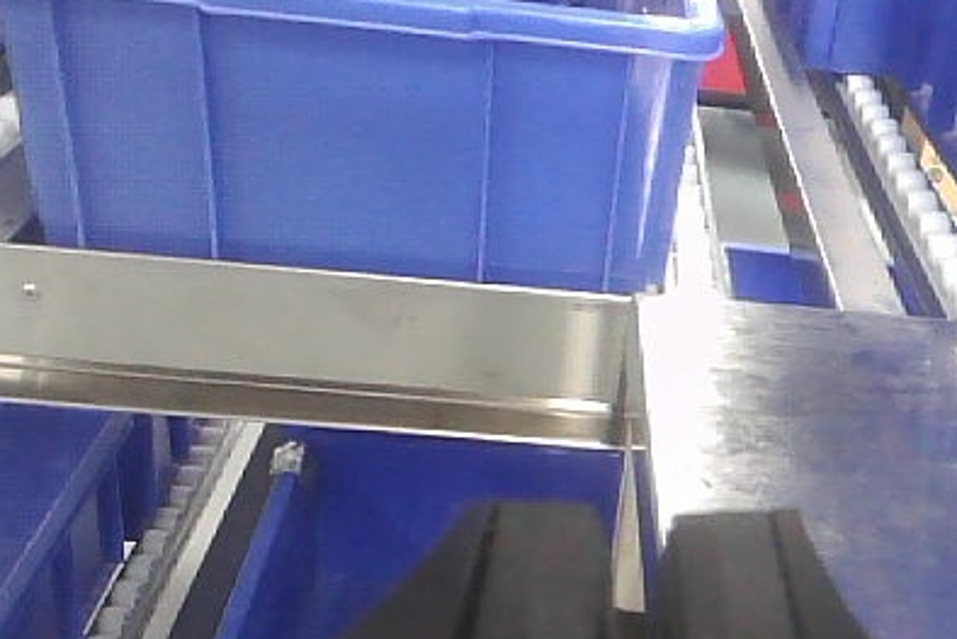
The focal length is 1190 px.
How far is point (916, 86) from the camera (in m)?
0.948
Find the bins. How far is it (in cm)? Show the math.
Location: (346, 91)
Endpoints: (2, 12), (697, 71)
Apparent size = √((697 - 2)² + (71 - 12)²) = 697 px
Physical size ≈ 31.9 cm
Distance from the camera = focal length × physical size / apparent size = 1190 × 31.9 / 697 = 54.5 cm
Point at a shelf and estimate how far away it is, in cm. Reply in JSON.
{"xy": [229, 329], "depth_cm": 63.2}
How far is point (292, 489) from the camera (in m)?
1.118
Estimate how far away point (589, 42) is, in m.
0.556
